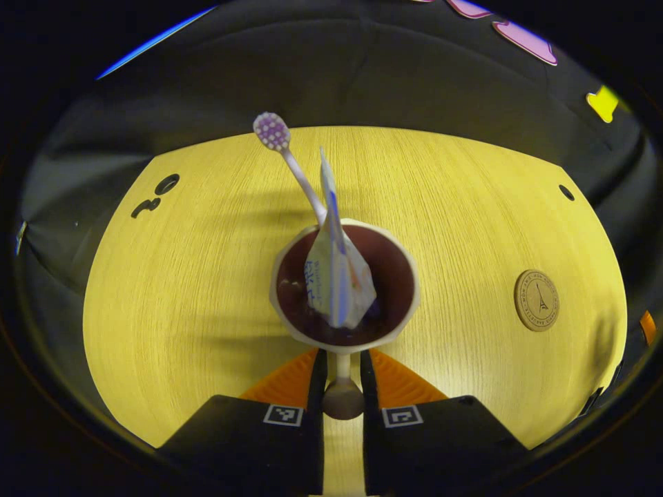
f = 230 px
[request] What is the depth value of the yellow desktop located at (181, 276)?
[reply] Estimated at 20.2 centimeters.
[request] Please report the distance between the lens and the beige cup located at (396, 270).
[reply] It's about 11.8 centimeters away.
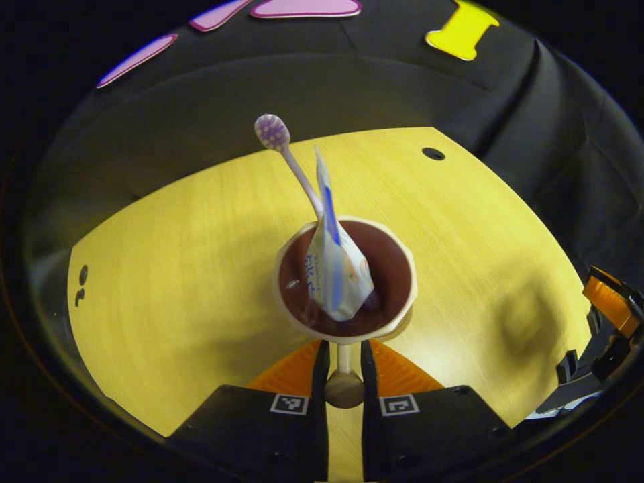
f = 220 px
[request] What is the depth value of pixel (312, 121)?
[reply] Estimated at 34.9 centimeters.
[request] Please report the distance between the lens and pixel (188, 129).
[reply] It's about 24.7 centimeters away.
